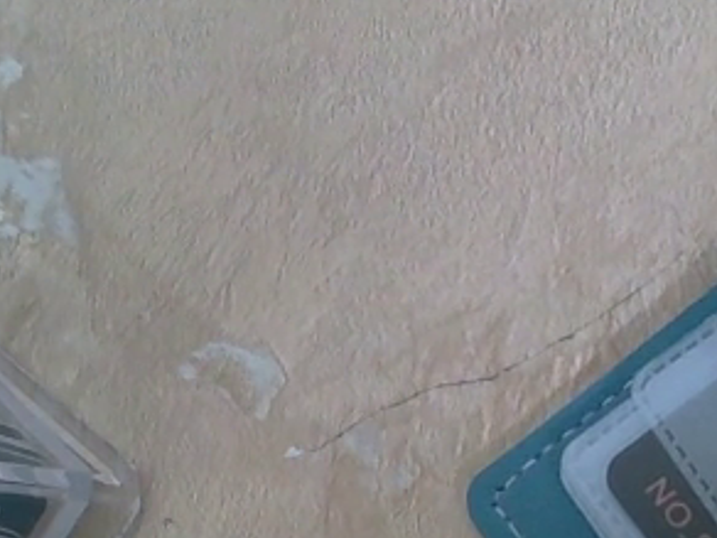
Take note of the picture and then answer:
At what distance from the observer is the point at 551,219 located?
0.116 m

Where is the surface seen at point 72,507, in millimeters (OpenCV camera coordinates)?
(-37, 31, 127)

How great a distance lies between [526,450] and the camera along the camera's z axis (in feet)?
0.373

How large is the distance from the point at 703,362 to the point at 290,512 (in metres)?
0.056

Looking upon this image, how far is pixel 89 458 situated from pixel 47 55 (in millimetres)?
59

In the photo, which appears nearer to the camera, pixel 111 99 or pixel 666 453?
pixel 666 453

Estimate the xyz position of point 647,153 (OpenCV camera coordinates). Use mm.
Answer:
(35, -14, 113)

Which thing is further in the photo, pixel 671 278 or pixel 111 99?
pixel 111 99

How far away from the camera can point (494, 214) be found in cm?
11.9

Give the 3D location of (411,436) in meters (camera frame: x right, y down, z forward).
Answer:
(0.007, 0.021, 0.120)

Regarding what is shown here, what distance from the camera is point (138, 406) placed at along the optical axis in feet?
0.438

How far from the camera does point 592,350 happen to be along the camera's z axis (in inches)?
4.45

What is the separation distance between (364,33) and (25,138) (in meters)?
0.053

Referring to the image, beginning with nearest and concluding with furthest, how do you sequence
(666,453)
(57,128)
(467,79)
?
(666,453) < (467,79) < (57,128)

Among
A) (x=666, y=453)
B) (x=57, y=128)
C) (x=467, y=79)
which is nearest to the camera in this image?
(x=666, y=453)

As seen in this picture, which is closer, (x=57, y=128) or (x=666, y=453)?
(x=666, y=453)

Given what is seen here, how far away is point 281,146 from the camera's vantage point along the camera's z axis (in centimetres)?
13.0

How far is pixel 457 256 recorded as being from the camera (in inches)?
4.72

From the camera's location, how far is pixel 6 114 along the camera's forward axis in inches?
5.73

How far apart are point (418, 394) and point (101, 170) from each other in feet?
0.184

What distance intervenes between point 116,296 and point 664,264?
0.243 ft

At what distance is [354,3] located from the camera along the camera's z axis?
12.8 centimetres

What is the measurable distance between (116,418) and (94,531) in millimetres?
15
